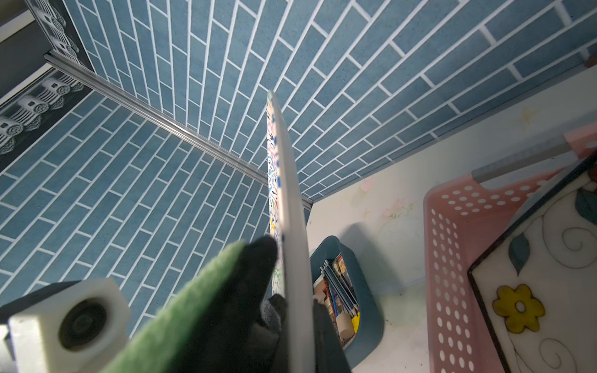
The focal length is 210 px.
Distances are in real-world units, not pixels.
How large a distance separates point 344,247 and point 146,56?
0.667m

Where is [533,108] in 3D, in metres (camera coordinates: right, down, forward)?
(0.362, -0.111, 0.322)

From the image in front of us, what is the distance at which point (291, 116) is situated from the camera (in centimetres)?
57.1

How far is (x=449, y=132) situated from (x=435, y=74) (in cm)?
13.2

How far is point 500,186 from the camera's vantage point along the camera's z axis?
0.259m

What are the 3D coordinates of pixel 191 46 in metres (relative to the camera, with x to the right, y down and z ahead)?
(-0.241, -0.293, 0.490)

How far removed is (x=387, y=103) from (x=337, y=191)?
1.149 feet

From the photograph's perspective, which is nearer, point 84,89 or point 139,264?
point 139,264

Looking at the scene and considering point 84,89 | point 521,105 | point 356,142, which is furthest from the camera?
point 84,89

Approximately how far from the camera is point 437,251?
0.280 metres

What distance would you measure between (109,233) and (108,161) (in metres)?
0.202

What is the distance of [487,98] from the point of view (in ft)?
1.256

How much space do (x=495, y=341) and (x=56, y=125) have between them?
3.368ft

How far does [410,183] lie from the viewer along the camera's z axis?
0.464 meters

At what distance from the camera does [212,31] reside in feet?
1.465

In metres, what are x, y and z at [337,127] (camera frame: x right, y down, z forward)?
(0.102, -0.141, 0.551)

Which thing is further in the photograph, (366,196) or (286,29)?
(366,196)

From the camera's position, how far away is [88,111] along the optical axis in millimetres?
652

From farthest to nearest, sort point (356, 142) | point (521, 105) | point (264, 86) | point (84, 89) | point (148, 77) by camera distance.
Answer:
point (84, 89)
point (148, 77)
point (356, 142)
point (264, 86)
point (521, 105)

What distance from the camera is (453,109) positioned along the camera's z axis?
41.8cm

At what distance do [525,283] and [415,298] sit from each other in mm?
146

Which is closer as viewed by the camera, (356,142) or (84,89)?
(356,142)

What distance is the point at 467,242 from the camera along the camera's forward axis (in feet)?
1.016
